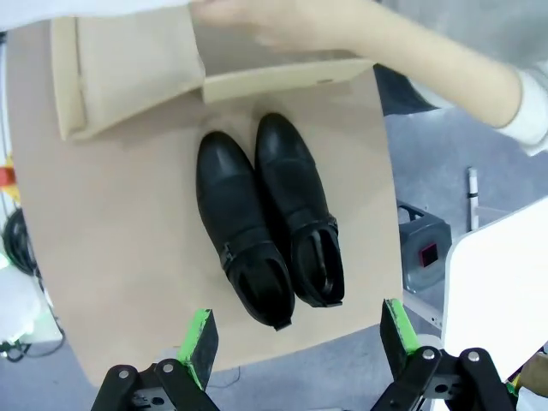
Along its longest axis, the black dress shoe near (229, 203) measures 259 mm.
